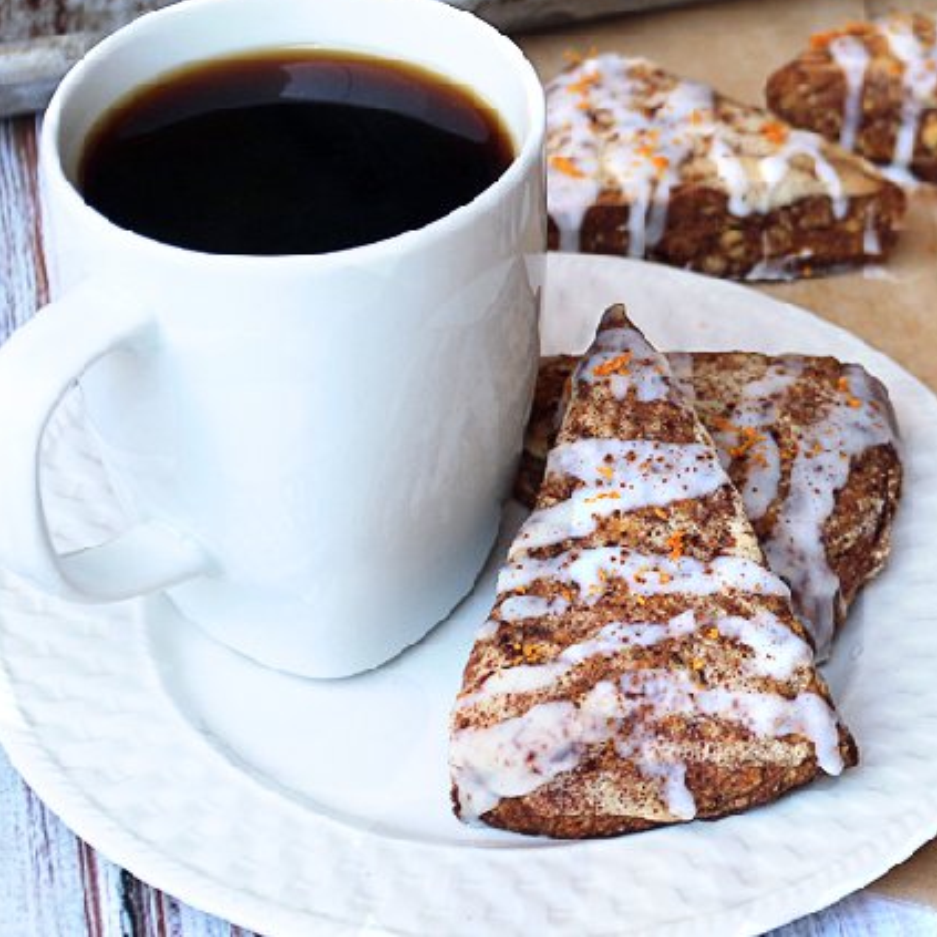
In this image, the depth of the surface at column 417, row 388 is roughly 51.9 centimeters.
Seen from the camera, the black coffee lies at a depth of 53.4 centimeters.
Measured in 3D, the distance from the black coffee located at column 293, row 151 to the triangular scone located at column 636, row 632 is 10.7 centimeters.
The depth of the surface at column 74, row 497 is 58.2 centimeters.
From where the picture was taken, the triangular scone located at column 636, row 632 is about 52.9 centimeters away.
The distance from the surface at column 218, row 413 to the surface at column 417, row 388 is 3.5 centimeters.
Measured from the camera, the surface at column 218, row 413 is 51.1 centimeters away.
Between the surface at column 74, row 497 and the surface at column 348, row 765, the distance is 8.8 centimeters.
